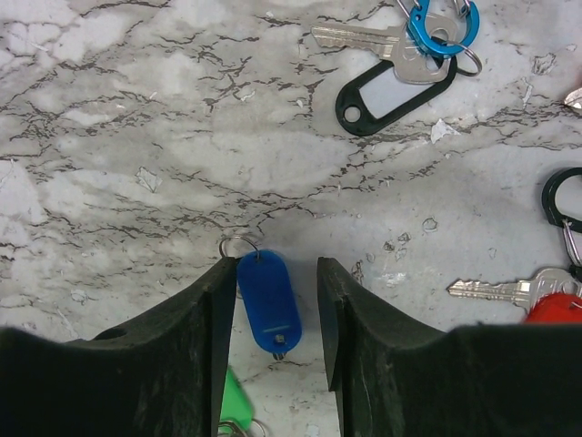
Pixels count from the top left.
Q1. If we keep only the pixel columns to the left of the black-tagged key @ (366,125)'s center, is the green-tagged key @ (237,410)'s center kept?
A1. Yes

Q2. If a line-scan sensor read this frame column by column starting from the right edge, which would it capture first, the green-tagged key @ (237,410) or the red-tagged key @ (556,307)?
A2. The red-tagged key

Q3. To place a caption next to the blue clip @ (431,47) inside the gap between the blue clip @ (431,47) and the gripper, should it sit to the left or right of the blue clip @ (431,47)?
A3. Left

Q4. Starting your eye at the red-tagged key @ (556,307) in the image and moving it to the blue clip @ (431,47), does your gaze move right or left?
A4. Left

Q5. Turn the image a quarter turn counterclockwise. Which of the green-tagged key @ (237,410) or the blue clip @ (431,47) would then be further left?
A5. The blue clip

